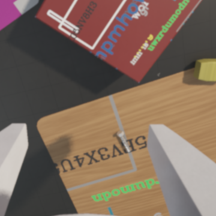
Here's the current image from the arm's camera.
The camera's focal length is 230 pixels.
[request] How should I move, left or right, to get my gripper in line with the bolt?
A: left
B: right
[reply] B: right
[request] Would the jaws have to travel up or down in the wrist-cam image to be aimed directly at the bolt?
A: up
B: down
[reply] B: down
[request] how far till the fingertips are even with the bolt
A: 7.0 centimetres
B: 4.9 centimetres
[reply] B: 4.9 centimetres
